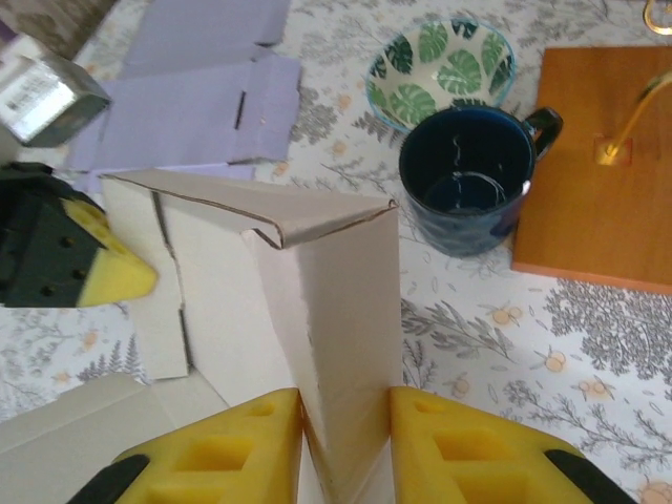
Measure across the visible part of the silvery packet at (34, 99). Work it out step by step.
Physical span ≈ 4.4 cm
Edge pixels: (7, 128), (70, 62)
Span in the image = √((70 − 7)² + (128 − 62)²) = 91 px
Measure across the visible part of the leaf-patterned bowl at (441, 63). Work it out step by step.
Physical span ≈ 12.2 cm
Edge pixels: (367, 92), (510, 50)
Span in the image = √((510 − 367)² + (92 − 50)²) = 149 px
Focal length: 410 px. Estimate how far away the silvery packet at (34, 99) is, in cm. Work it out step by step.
Depth = focal length × physical span ÷ span in the image = 410 × 4.4 ÷ 91 = 19.8 cm
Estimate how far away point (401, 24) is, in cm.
45.0
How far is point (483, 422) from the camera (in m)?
0.072
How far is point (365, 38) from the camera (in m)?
0.458
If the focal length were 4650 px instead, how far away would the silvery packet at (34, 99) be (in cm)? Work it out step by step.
Depth = focal length × physical span ÷ span in the image = 4650 × 4.4 ÷ 91 = 224.8 cm
